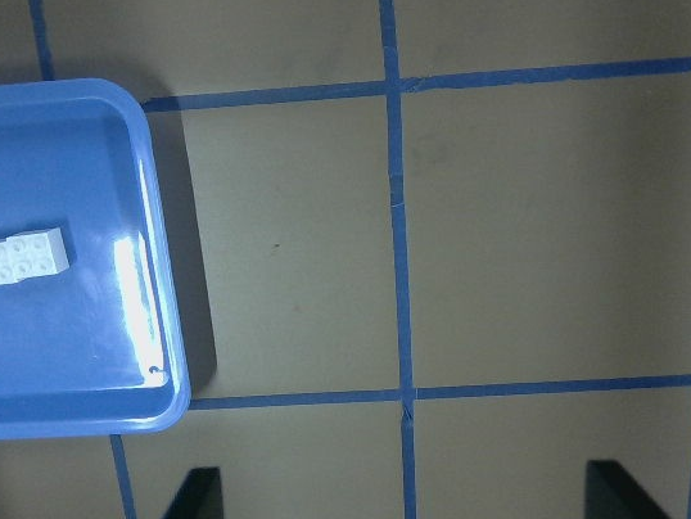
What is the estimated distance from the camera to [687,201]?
0.435 m

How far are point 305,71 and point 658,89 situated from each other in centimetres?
24.9

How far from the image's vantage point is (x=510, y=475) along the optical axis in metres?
0.502

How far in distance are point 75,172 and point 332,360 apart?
24.3cm

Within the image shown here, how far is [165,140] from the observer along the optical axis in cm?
44.2

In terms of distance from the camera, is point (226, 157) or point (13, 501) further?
point (13, 501)

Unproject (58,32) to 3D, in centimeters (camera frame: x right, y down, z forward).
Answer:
(-20.3, -16.0, 42.6)

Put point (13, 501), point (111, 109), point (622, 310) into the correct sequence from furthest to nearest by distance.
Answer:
point (13, 501) → point (622, 310) → point (111, 109)

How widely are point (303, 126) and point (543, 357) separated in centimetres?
26.0

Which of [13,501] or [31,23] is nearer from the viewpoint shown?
[31,23]

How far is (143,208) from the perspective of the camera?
45.4 cm

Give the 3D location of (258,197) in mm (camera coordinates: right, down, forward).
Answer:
(-65, -47, 450)

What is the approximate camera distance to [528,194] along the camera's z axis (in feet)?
1.443

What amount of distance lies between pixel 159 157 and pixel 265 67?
103mm

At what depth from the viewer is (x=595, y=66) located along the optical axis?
41.4 centimetres

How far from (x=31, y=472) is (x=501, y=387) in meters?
0.410

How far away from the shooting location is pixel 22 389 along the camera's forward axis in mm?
500

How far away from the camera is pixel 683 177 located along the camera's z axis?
0.431m

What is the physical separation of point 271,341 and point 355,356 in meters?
0.068

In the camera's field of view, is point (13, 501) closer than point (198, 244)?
No

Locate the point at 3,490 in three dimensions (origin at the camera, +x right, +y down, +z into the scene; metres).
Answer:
(-0.302, 0.204, 0.529)

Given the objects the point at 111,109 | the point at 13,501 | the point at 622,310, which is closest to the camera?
the point at 111,109

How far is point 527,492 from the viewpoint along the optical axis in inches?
19.92
